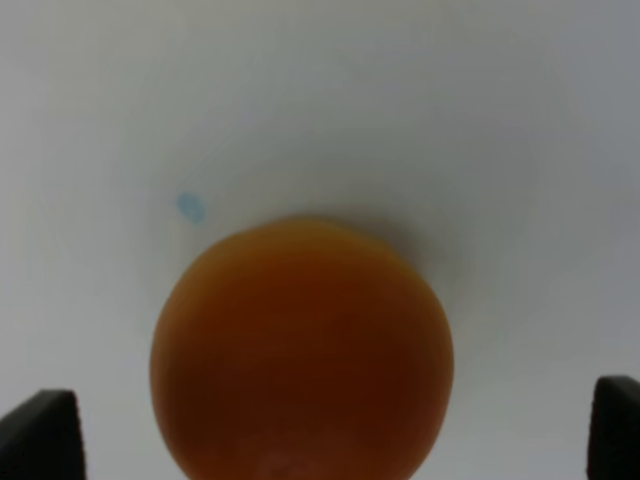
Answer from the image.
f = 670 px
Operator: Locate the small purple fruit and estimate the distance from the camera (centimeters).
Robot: Not in frame
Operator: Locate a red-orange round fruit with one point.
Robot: (300,360)
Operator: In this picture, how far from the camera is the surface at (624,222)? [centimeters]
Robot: 16.5cm
